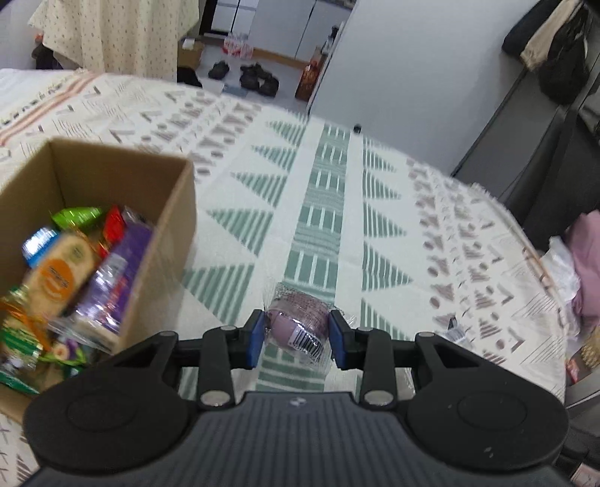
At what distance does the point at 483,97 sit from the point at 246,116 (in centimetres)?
133.8

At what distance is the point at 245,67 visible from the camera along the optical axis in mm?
1666

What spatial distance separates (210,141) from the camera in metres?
0.373

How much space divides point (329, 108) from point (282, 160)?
45.90 inches

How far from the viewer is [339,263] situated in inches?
11.53

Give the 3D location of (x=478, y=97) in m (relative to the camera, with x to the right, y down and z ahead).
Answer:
(0.937, -0.788, 1.062)

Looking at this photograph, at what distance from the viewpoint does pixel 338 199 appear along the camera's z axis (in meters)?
0.365

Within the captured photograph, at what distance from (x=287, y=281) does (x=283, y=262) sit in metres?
0.023

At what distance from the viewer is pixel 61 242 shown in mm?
150

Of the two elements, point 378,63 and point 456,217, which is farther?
point 378,63

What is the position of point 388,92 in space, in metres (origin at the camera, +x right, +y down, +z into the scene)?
(0.461, -0.796, 1.199)

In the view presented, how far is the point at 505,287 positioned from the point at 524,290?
46mm

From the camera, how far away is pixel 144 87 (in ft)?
1.414

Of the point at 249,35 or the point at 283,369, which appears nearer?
the point at 283,369

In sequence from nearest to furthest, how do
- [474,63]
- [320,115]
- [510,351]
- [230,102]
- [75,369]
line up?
1. [75,369]
2. [510,351]
3. [230,102]
4. [474,63]
5. [320,115]

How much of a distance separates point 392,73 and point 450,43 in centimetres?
36.0

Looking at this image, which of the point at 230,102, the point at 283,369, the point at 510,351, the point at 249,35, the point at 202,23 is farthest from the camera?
the point at 202,23

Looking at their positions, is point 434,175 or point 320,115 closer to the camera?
point 434,175

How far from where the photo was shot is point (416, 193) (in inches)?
17.16

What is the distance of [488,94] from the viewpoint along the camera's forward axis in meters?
1.024

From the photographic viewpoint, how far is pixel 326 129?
484 millimetres

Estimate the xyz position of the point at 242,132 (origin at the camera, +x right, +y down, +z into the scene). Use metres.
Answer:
(-0.088, -0.185, 0.408)

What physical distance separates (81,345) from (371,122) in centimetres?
152.0
